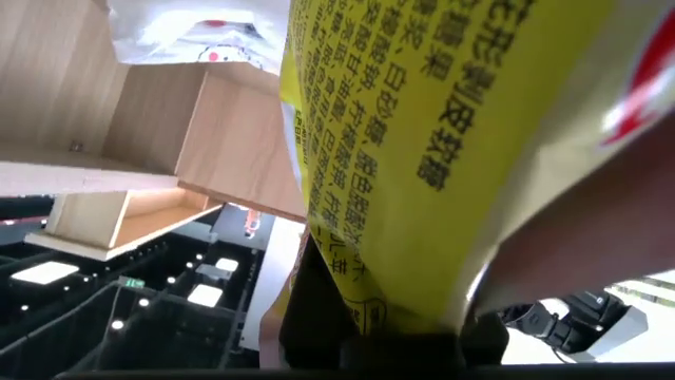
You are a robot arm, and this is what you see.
Distance of the spot at 135,127 relative to the spot at 168,93?
Options: 193 mm | 94 mm | 135 mm
Answer: 94 mm
Distance of the spot at 152,120 relative to the spot at 606,347?
Options: 1343 mm | 1936 mm | 932 mm
Answer: 932 mm
Distance of the spot at 242,169 relative to the spot at 275,196?
Options: 193 mm | 137 mm | 273 mm | 97 mm
Answer: 97 mm
Camera-to-spot at 606,347 range?
Options: 572 mm | 2398 mm | 1171 mm
Answer: 572 mm
distance from camera to the spot at 282,158?
Options: 784 mm | 456 mm
Answer: 784 mm
